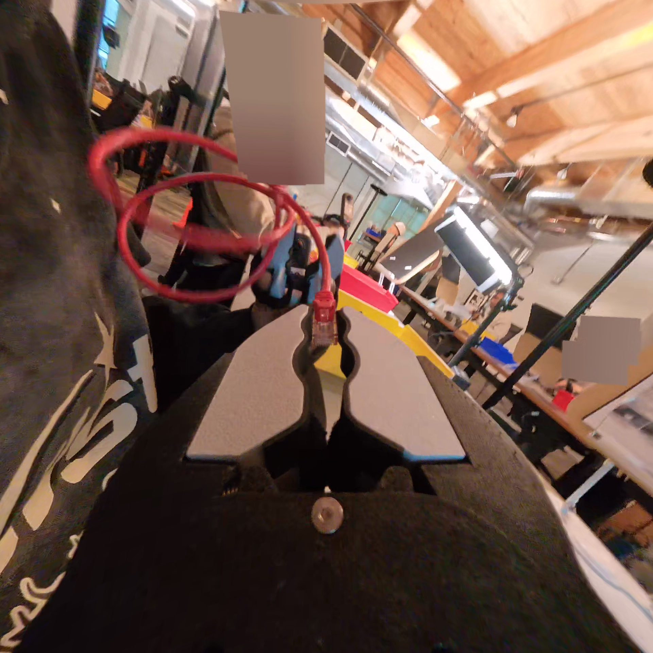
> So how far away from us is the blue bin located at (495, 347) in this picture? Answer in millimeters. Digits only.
2242
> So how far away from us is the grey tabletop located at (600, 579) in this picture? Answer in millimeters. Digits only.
402
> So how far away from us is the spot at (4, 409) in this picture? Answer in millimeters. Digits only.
116
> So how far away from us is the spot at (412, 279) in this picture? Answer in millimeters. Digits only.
4529
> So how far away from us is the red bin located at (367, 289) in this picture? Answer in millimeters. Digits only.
1015
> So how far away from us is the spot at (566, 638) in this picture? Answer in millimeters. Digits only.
38
